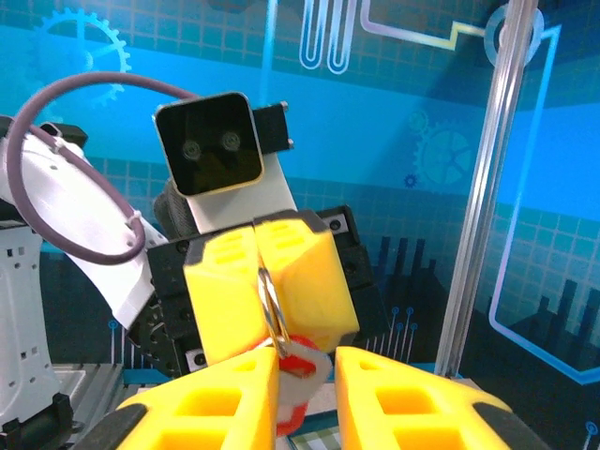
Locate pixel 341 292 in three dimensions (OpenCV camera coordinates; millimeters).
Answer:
(13, 20, 115)

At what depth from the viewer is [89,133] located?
63.1 centimetres

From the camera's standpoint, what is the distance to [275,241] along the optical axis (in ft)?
0.416

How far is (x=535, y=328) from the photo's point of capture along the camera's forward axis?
2.243ft

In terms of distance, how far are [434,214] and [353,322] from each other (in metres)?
0.760

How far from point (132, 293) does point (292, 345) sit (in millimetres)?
215

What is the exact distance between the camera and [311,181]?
0.738 m

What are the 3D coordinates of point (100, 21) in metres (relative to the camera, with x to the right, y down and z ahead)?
(-0.333, -0.345, 0.603)

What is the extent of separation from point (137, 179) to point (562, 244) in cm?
77.1

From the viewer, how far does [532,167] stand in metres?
0.720

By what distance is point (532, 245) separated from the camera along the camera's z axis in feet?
2.315

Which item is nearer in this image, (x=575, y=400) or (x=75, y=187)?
(x=75, y=187)

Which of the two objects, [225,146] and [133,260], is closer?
[225,146]

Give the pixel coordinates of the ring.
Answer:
(273, 304)

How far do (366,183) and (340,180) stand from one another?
0.056 meters

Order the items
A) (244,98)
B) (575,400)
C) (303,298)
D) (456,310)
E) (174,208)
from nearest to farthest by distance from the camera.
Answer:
(303,298)
(244,98)
(174,208)
(575,400)
(456,310)

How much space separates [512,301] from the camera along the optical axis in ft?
2.430

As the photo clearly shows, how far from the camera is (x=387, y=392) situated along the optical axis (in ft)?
0.235
